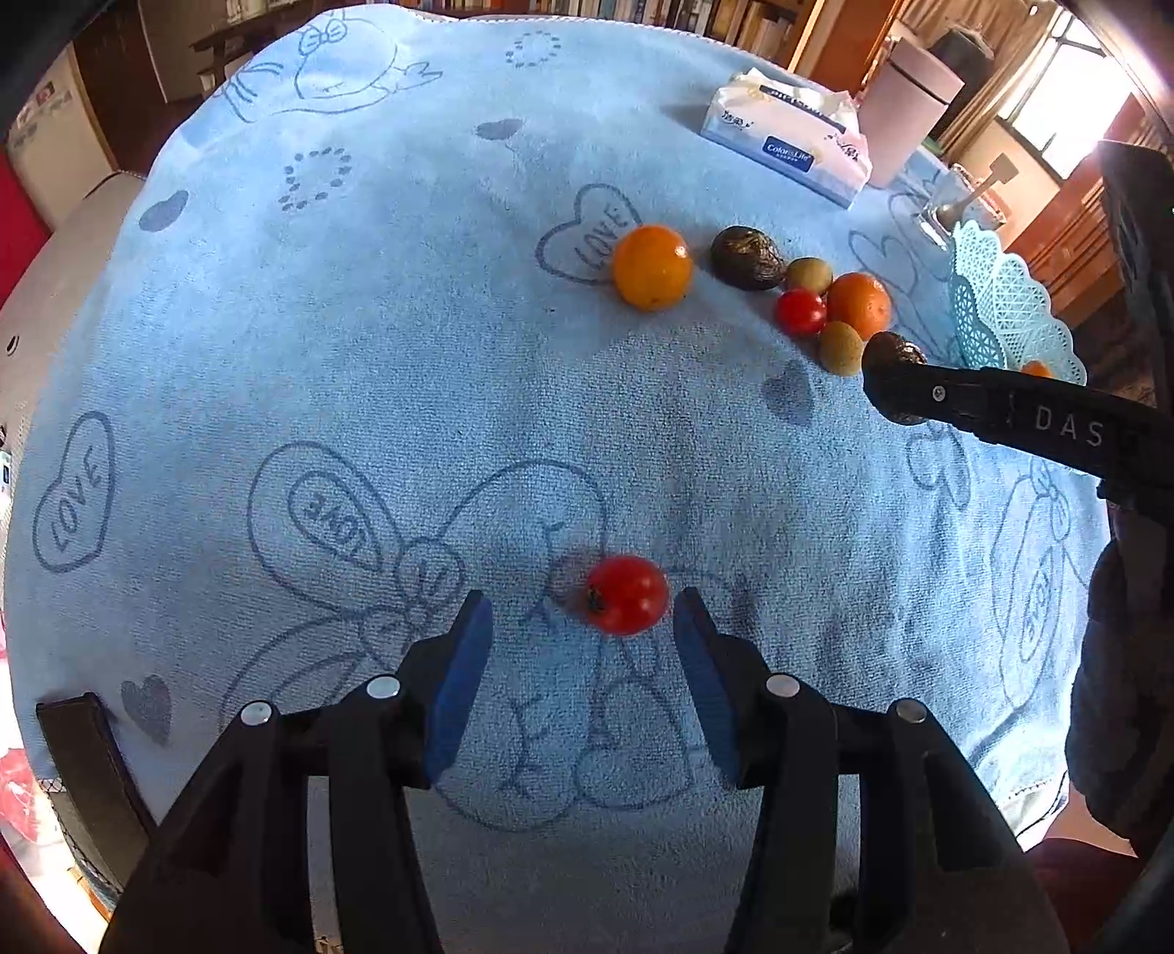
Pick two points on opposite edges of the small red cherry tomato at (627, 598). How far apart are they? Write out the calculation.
Actual size ~ 2.7 cm
Endpoints: (627, 555), (627, 635)
Size in the image = 635 - 555 = 80 px
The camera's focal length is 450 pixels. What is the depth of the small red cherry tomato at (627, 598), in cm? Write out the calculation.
Depth = focal length * actual size / size in the image = 450 * 2.7 / 80 = 15.2 cm
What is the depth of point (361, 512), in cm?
15.7
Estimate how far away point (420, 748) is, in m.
0.066
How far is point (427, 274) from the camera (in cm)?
19.0
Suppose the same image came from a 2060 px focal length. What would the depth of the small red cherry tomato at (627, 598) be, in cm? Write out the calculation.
Depth = focal length * actual size / size in the image = 2060 * 2.7 / 80 = 69.5 cm
